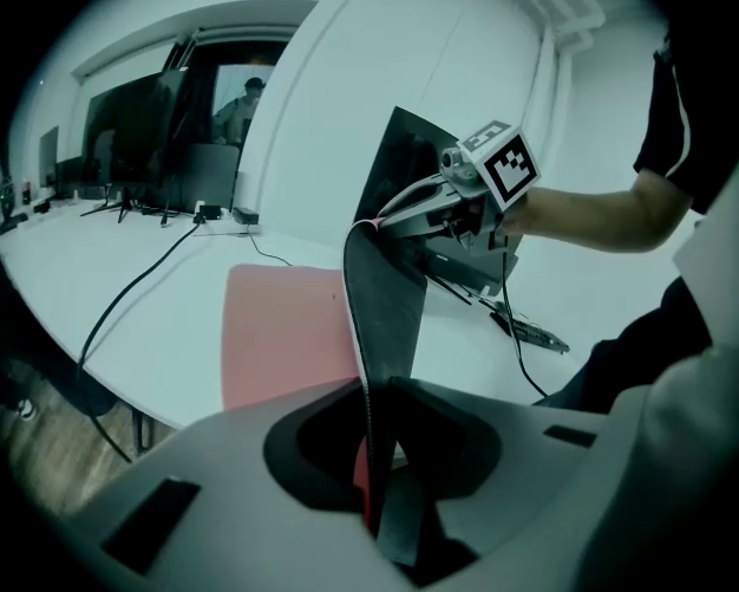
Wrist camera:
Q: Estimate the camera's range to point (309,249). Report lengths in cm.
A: 52.9 cm
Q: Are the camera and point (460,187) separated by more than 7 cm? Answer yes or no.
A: yes
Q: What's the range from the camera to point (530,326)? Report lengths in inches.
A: 22.0 in
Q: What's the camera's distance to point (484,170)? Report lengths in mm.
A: 128 mm
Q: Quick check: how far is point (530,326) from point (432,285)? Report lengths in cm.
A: 44.5 cm
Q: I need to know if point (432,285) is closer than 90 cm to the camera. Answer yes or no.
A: yes
